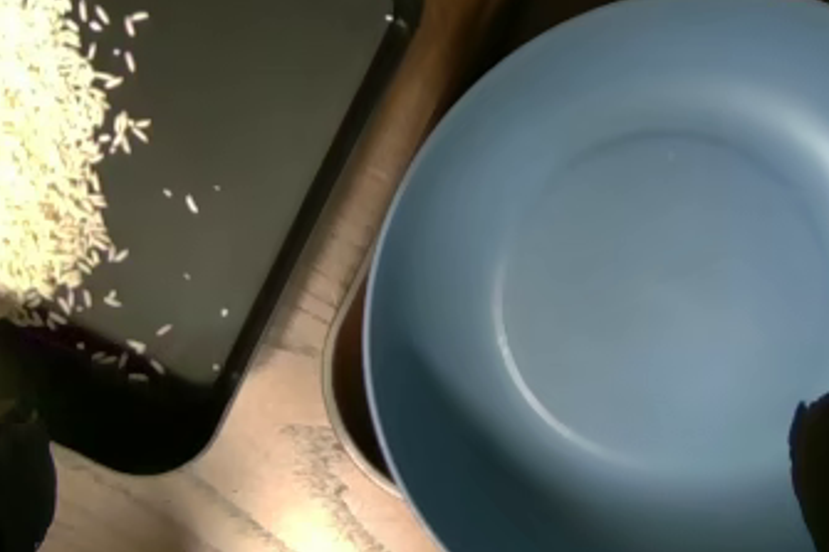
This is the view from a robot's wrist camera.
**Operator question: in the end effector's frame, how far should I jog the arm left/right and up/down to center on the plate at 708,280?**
4.0 inches to the right / 3.5 inches down

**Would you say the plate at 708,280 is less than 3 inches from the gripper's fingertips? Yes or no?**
No

